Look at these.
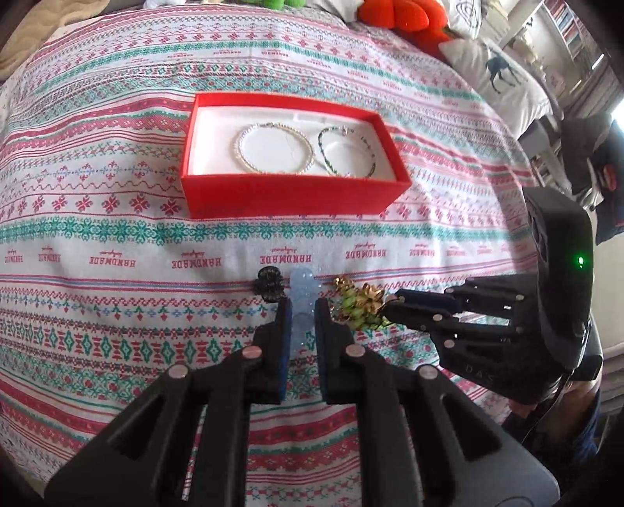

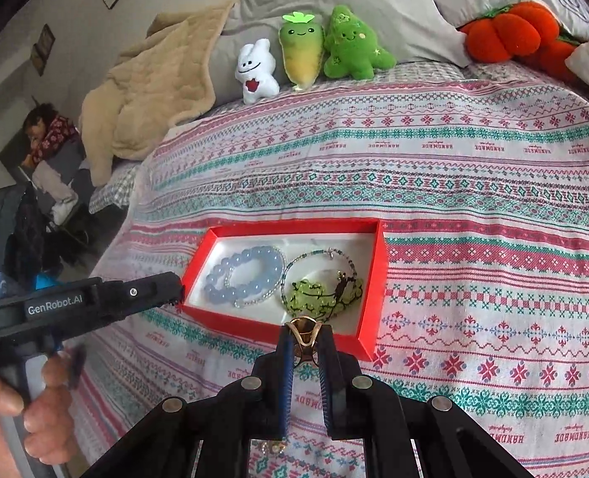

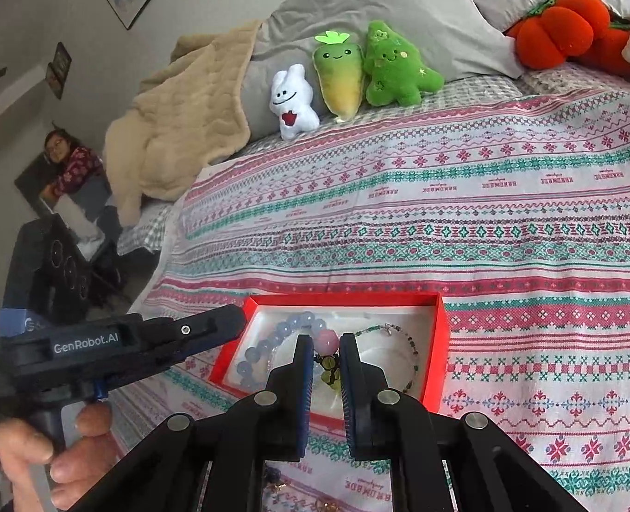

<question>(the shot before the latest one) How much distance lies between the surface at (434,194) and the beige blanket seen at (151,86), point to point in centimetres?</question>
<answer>102.8 centimeters</answer>
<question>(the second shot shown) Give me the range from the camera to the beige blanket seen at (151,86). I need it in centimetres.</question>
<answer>75.8 centimeters</answer>
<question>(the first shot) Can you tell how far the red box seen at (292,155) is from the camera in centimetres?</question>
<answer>18.3 centimeters</answer>
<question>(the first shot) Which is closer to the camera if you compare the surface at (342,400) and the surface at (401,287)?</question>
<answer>The surface at (342,400)</answer>
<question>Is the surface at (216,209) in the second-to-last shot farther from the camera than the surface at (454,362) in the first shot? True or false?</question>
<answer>True</answer>
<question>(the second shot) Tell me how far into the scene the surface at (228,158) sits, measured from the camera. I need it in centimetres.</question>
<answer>45.6 centimeters</answer>
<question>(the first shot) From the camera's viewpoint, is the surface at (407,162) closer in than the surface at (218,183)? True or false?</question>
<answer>False</answer>
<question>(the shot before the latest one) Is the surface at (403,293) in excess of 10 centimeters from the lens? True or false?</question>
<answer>True</answer>
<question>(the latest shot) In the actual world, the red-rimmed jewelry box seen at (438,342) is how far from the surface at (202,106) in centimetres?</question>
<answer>97.4 centimeters</answer>
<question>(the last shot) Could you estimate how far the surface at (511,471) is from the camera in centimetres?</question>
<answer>4.2 centimeters</answer>
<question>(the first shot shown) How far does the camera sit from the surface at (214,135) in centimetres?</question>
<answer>16.6 centimeters</answer>
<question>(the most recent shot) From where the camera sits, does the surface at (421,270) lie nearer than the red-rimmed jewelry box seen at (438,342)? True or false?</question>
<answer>False</answer>
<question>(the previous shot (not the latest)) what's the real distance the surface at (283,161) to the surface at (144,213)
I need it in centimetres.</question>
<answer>33.6 centimeters</answer>
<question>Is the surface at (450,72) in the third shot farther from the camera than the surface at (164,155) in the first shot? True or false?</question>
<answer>True</answer>
